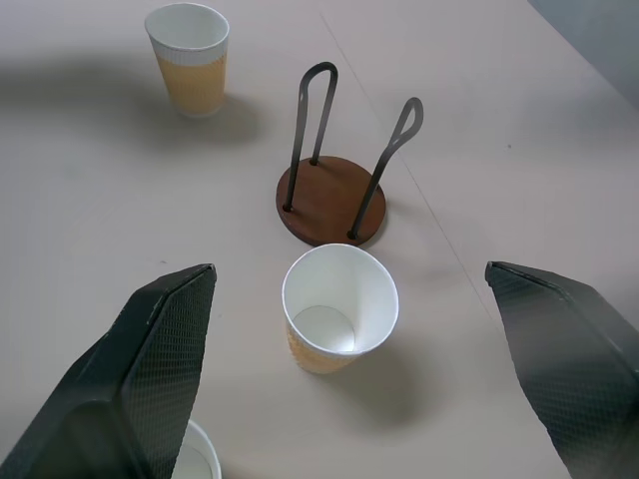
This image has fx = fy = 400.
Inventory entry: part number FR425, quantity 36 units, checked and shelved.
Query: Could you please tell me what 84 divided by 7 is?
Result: It is 12.
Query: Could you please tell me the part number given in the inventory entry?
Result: The part number in the entry is FR425.
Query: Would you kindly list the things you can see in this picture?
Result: Cups, a wooden-based holder, gripper fingers, a pale surface
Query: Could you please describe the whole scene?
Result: The photo looks down at a pale surface with three white-rimmed cups on it, one of them only partly in view at the bottom edge. Near the middle is a round brown wooden base with two dark looped metal rods standing up from it. Two dark gripper fingers reach in from the left and right sides.
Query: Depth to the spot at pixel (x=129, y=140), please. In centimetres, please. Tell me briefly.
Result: Along the camera's viewing axis, the spot at pixel (x=129, y=140) is 38.2 cm out.
